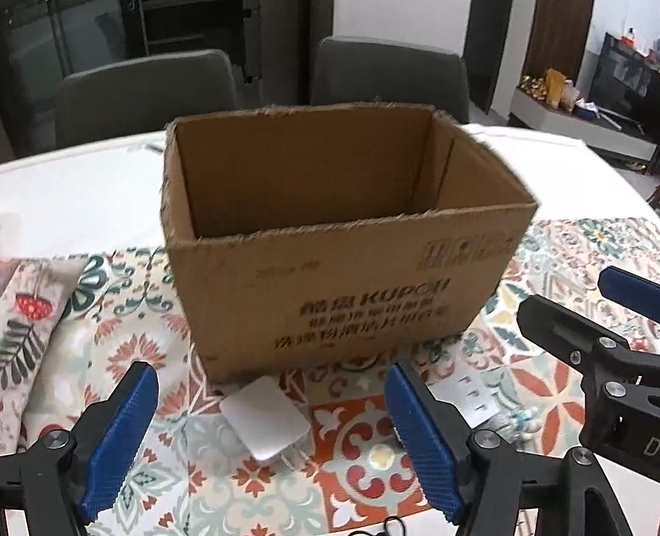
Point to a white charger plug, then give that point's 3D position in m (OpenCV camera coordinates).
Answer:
(266, 420), at (-0.040, 0.104, 0.230)

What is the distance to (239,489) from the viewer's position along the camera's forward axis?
21.2 centimetres

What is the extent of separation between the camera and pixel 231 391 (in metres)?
0.264

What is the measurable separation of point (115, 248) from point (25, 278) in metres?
0.121

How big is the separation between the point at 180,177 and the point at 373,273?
150 millimetres

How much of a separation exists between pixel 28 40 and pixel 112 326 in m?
1.543

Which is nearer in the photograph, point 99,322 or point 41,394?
point 41,394

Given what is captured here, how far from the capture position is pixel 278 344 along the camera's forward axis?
0.236 m

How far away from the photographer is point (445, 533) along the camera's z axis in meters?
0.201

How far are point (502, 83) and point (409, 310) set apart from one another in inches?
119.65

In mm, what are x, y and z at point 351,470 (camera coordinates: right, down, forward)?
(20, 143, 232)

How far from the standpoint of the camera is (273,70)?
57.80 inches

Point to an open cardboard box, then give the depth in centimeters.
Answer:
[347,259], 19.1 centimeters

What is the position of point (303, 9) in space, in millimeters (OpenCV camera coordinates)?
(-65, -1053, 1224)

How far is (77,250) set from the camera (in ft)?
1.136

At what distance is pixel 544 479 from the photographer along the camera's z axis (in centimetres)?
6.6

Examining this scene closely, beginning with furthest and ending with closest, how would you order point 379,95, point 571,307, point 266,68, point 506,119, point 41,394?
1. point 506,119
2. point 266,68
3. point 379,95
4. point 571,307
5. point 41,394

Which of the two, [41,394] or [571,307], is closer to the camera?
[41,394]

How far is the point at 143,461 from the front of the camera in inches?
8.37
